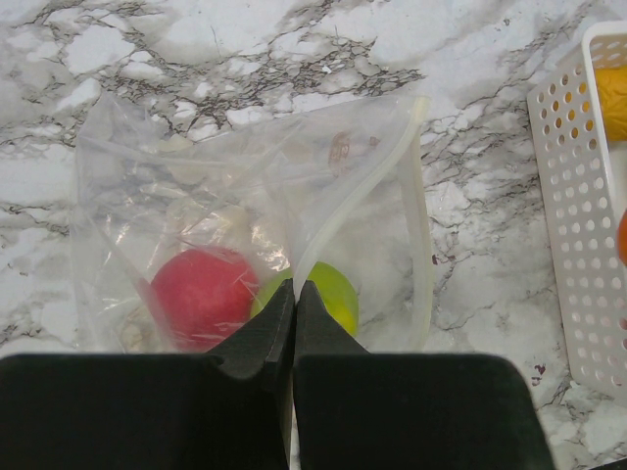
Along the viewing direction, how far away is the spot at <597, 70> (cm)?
31.2 centimetres

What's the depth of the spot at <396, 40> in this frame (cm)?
35.7 centimetres

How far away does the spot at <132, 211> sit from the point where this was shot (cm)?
32.1 centimetres

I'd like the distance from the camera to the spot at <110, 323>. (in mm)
310 millimetres

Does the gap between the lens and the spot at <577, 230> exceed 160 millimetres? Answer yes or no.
yes

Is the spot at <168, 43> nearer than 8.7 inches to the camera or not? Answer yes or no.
no

